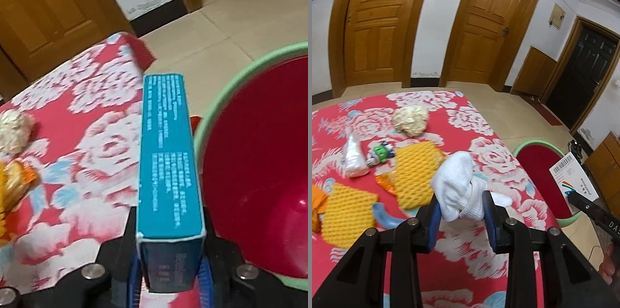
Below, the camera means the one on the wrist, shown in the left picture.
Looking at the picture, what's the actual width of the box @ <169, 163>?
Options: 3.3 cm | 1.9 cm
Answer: 1.9 cm
